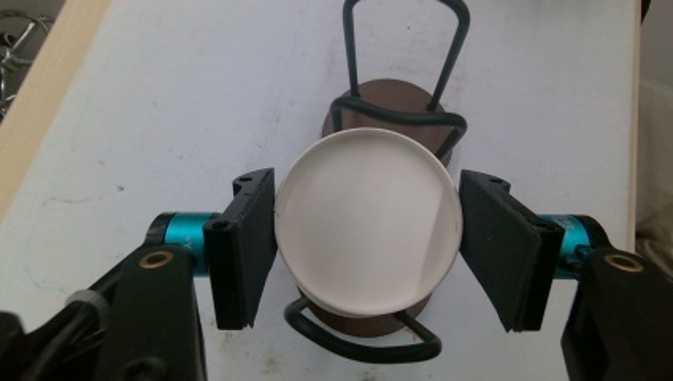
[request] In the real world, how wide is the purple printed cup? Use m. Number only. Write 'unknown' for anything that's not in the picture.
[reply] unknown
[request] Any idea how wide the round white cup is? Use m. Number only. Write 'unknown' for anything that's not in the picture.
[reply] 0.055
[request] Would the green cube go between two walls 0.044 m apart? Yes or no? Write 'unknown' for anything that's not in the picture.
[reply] unknown
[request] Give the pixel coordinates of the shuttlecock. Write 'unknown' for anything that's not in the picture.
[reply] unknown
